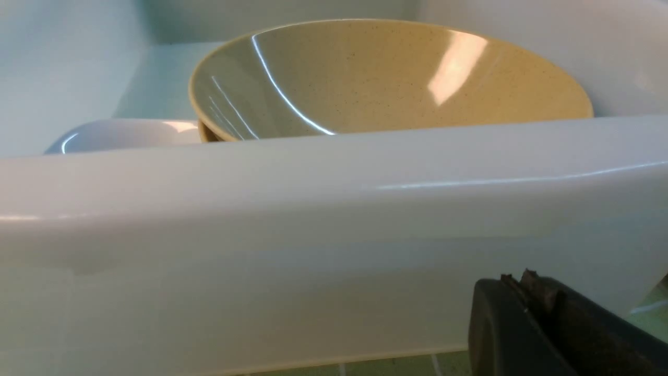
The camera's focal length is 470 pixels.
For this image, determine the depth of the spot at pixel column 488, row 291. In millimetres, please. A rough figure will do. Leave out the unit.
106
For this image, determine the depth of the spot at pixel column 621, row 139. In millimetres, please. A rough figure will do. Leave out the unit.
146
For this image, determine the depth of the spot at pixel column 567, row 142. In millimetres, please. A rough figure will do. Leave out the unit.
145
